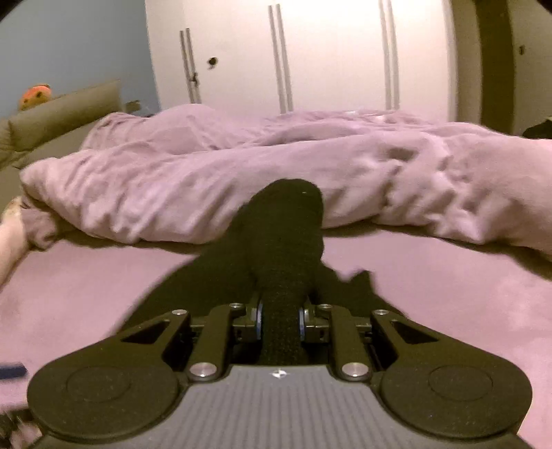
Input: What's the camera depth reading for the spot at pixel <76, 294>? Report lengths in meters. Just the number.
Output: 0.378
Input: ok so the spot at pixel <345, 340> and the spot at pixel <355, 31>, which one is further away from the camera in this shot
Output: spot at pixel <355, 31>
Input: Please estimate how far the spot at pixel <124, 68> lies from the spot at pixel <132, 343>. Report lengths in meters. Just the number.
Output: 2.438
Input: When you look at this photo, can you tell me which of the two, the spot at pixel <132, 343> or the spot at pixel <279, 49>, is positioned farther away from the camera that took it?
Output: spot at pixel <279, 49>
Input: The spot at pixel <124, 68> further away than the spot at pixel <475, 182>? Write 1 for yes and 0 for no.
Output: 1
